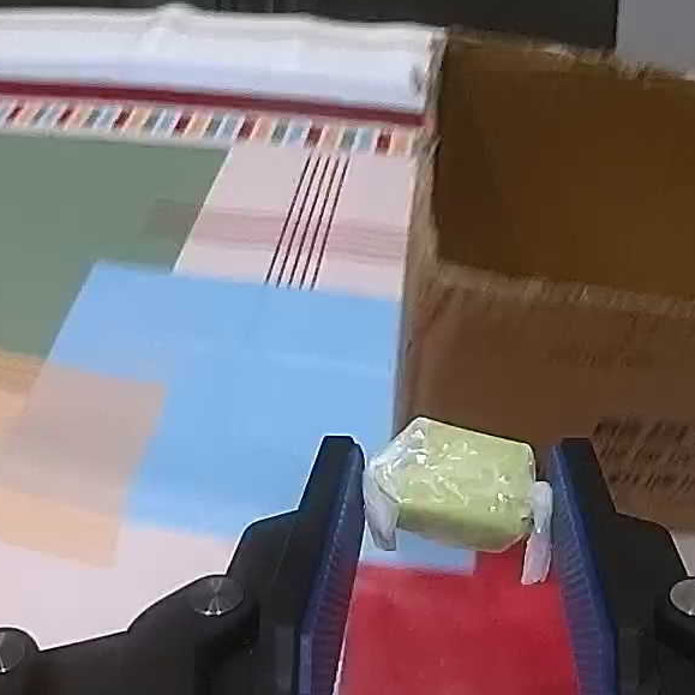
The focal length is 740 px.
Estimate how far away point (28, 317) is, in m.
0.354
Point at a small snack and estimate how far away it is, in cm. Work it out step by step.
Location: (439, 483)
Edges: (450, 543), (477, 432)
Span in the image = sqrt((477 - 450)^2 + (543 - 432)^2) = 114 px
Real span: about 1.9 cm
Distance from the camera = focal length * real span / span in the image = 740 * 1.9 / 114 = 12.3 cm
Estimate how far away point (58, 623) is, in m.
0.243
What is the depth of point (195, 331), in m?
0.364
